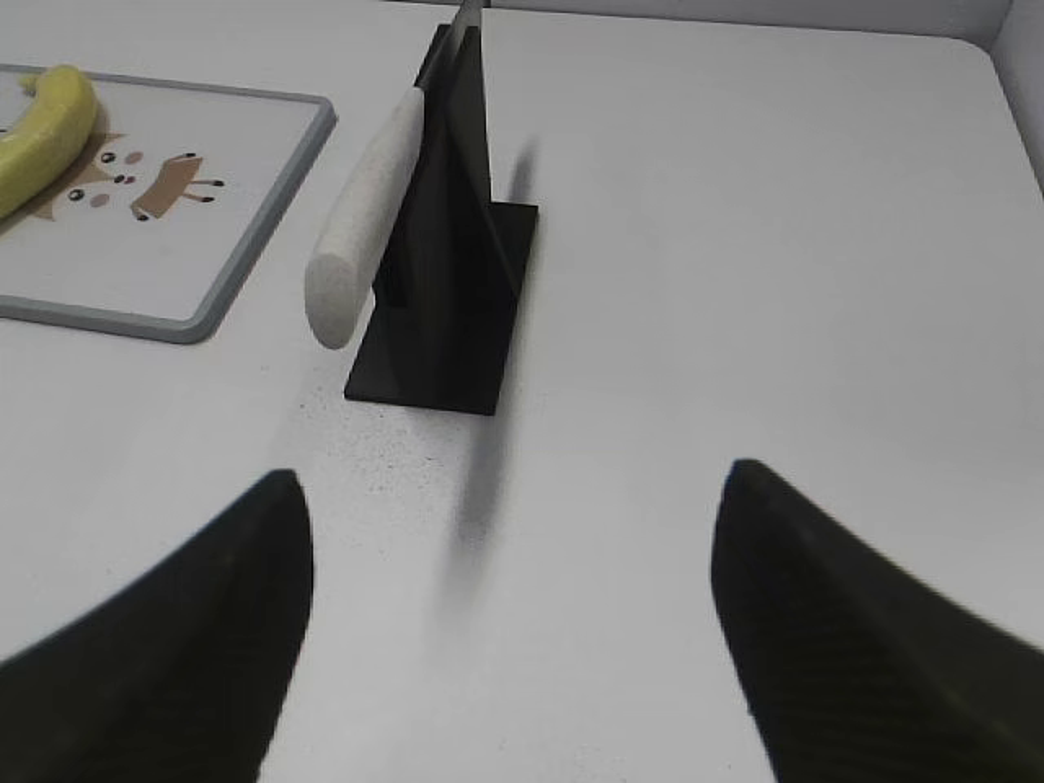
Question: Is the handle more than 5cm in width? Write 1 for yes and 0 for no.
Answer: 0

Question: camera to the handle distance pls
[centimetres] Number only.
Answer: 27.3

